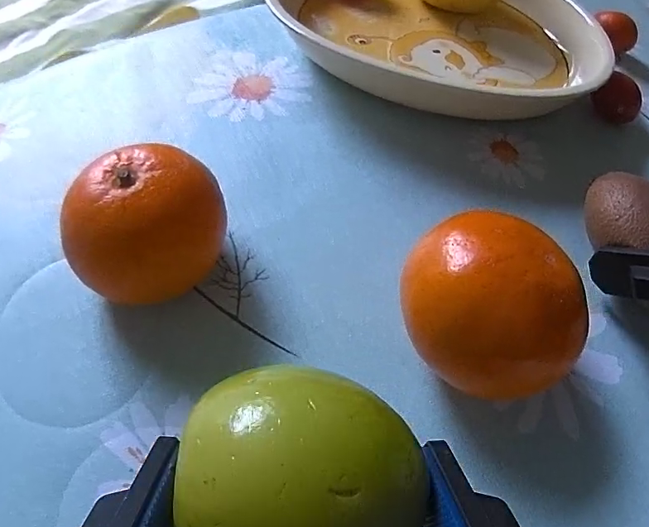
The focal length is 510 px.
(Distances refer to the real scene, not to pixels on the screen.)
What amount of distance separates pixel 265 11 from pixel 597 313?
0.836 feet

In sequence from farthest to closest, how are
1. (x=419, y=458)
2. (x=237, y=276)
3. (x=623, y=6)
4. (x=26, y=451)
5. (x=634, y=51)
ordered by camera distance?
(x=623, y=6)
(x=634, y=51)
(x=237, y=276)
(x=26, y=451)
(x=419, y=458)

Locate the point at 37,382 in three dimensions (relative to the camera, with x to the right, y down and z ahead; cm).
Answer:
(-10.0, 3.9, 15.4)

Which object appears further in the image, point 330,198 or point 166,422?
point 330,198

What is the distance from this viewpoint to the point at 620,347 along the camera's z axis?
174 mm

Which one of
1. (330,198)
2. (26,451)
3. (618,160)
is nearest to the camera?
(26,451)

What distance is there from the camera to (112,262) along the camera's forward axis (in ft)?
0.478

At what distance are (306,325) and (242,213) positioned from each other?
55mm

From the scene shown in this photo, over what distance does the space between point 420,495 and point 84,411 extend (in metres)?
0.115

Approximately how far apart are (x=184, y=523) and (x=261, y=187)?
0.148 metres

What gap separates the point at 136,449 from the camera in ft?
0.474

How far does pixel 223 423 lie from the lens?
3.44 inches

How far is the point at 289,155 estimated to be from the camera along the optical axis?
0.218 meters

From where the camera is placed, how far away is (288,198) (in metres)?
0.204

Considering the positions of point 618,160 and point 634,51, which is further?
point 634,51

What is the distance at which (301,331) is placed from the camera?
0.171 m

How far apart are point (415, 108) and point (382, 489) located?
0.200 m

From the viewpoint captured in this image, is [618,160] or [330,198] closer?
[330,198]

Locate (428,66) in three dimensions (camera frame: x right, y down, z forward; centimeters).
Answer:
(5.5, -10.6, 25.5)

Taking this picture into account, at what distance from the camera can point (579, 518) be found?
0.136 m

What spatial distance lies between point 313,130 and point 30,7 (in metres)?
0.743

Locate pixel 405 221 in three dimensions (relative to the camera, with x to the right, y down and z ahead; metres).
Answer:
(0.032, -0.017, 0.201)

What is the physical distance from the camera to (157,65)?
0.845ft
